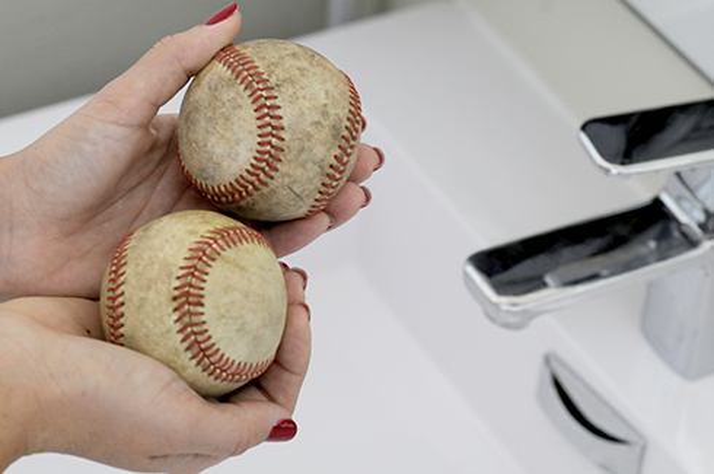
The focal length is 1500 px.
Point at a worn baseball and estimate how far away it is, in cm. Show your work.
Pixel: (270, 130)
Edges: (181, 162), (359, 98)
Size in pixels = √((359 − 181)² + (162 − 98)²) = 189 px
Physical size ≈ 7.5 cm
Depth = focal length × physical size ÷ size in pixels = 1500 × 7.5 ÷ 189 = 59.5 cm
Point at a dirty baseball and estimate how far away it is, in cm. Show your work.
Pixel: (197, 299)
Edges: (117, 250), (277, 346)
Size in pixels = √((277 − 117)² + (346 − 250)²) = 187 px
Physical size ≈ 7.2 cm
Depth = focal length × physical size ÷ size in pixels = 1500 × 7.2 ÷ 187 = 57.8 cm
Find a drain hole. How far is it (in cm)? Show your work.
Pixel: (582, 416)
Edges: (552, 384), (625, 444)
Size in pixels = √((625 − 552)² + (444 − 384)²) = 94 px
Physical size ≈ 4.5 cm
Depth = focal length × physical size ÷ size in pixels = 1500 × 4.5 ÷ 94 = 71.8 cm
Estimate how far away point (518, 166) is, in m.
0.800
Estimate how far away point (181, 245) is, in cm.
57.7
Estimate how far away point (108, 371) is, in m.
0.561
